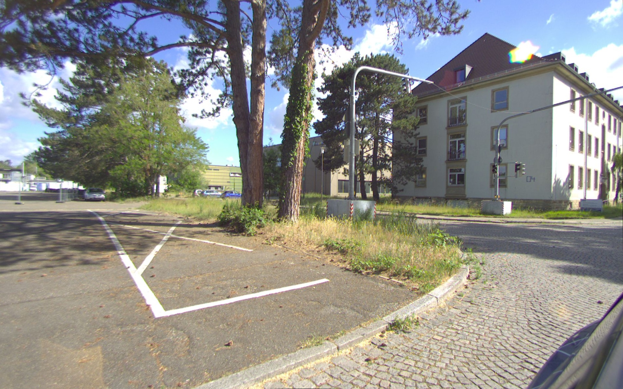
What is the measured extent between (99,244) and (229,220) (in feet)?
13.9

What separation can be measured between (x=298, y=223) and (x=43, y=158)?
4278 cm

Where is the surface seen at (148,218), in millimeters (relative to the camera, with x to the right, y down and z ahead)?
(-6232, 1056, 12608)

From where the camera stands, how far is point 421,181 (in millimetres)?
38148

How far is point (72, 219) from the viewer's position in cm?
1113

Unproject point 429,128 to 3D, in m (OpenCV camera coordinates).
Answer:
(13.74, -6.71, 36.25)

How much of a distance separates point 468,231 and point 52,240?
513 inches

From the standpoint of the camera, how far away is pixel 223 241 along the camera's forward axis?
812 centimetres

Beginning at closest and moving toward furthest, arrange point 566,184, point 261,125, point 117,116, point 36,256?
point 36,256
point 261,125
point 566,184
point 117,116

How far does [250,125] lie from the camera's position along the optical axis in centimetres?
1039

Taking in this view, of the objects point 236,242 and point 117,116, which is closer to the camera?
point 236,242

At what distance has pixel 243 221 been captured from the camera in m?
9.89

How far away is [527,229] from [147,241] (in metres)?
14.2

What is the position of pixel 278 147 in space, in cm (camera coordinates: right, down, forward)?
(-97, -142, 1094)

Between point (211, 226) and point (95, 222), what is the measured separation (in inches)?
156

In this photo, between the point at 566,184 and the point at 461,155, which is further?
the point at 461,155

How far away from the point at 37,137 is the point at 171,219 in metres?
36.3

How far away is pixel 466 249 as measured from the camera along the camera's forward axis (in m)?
8.55

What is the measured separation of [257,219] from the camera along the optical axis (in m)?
9.95

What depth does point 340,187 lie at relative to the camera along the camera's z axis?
67.5 m

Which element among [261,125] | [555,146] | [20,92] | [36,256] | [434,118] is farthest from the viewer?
[434,118]

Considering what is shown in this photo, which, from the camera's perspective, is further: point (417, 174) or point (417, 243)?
point (417, 174)

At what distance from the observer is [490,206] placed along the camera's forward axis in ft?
70.8
